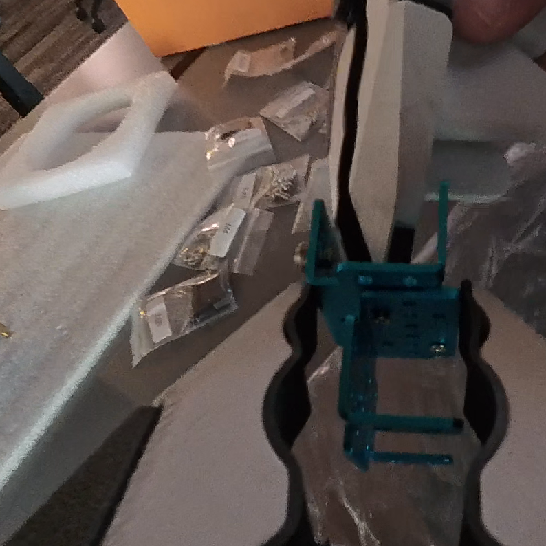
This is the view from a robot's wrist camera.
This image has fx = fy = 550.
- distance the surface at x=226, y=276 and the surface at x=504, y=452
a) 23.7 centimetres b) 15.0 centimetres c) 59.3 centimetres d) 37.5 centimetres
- a) 23.7 centimetres
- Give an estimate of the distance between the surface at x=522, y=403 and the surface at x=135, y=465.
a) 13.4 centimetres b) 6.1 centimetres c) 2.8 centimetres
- b) 6.1 centimetres
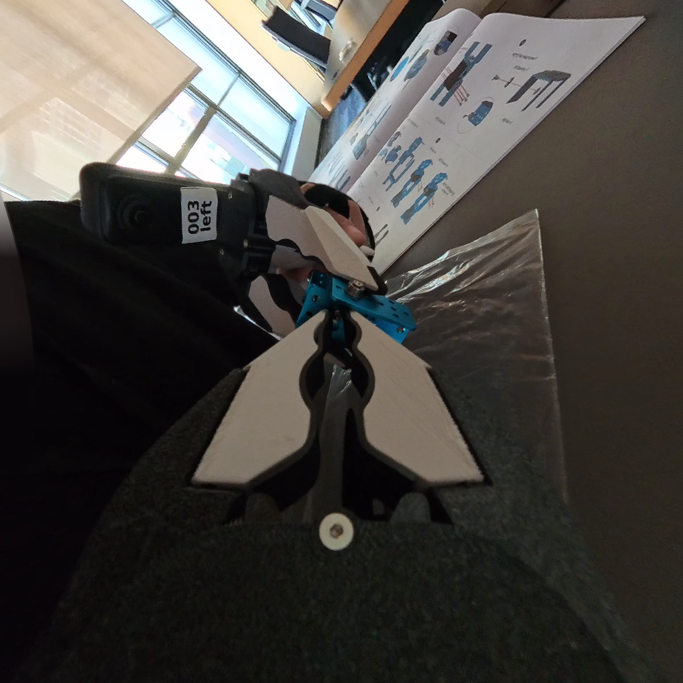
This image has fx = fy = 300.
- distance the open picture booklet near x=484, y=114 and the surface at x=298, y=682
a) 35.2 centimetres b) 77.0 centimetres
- a) 35.2 centimetres
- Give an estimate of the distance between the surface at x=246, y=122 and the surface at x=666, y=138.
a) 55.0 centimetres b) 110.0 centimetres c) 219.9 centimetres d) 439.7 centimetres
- d) 439.7 centimetres
